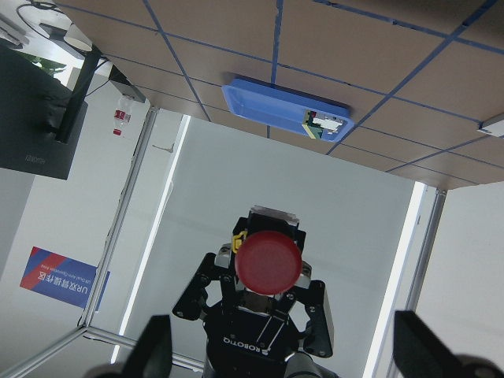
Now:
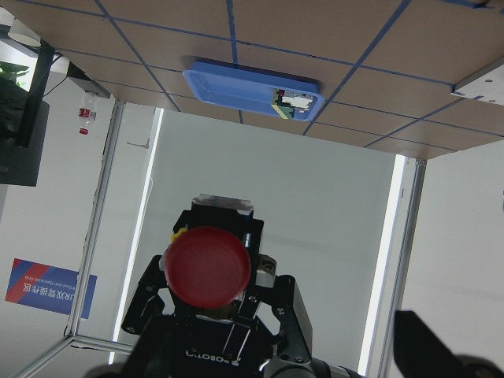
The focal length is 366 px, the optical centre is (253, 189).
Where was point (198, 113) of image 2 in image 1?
[228, 124]
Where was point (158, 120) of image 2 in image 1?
[184, 126]
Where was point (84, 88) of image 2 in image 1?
[122, 91]
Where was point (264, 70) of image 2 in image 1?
[299, 92]
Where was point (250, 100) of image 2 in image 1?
[280, 117]
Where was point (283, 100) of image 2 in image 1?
[314, 121]
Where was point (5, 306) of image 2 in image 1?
[18, 292]
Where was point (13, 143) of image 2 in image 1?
[53, 138]
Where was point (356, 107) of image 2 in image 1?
[383, 133]
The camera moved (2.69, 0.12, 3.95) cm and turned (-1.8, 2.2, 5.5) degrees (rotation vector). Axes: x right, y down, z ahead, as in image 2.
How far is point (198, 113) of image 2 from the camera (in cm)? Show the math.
In image 1: (228, 124)
Lens distortion: small
With the camera's turn undone = (228, 124) rotated by (1.8, -2.2, -5.5) degrees = (207, 115)
Parallax in x = 207 − 198 = 9 px, too small to triangulate
Depth ≈ 138.0 cm
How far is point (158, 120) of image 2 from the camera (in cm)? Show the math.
In image 1: (184, 126)
Lens distortion: small
With the camera's turn undone = (184, 126) rotated by (1.8, -2.2, -5.5) degrees = (163, 121)
Parallax in x = 163 − 158 = 5 px, too small to triangulate
Depth ≈ 255.7 cm
